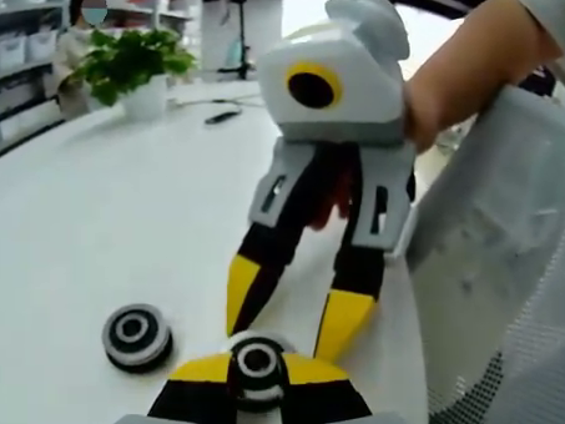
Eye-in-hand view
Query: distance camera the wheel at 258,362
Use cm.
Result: Its depth is about 12.2 cm.
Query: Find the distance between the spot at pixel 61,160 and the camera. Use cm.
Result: The spot at pixel 61,160 sits about 41.8 cm away.
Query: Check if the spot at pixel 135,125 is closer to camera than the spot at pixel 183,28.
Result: Yes.
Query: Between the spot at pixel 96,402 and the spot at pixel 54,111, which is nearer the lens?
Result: The nearer one is the spot at pixel 96,402.
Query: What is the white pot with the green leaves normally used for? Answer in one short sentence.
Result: It is used to hold a plant.
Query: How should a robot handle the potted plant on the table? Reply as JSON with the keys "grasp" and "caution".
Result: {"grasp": "Hold the white pot around its sides and keep it upright", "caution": "Avoid squeezing or pulling the leaves"}
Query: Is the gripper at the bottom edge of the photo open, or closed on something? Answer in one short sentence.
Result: It is closed on a round black and silver object.
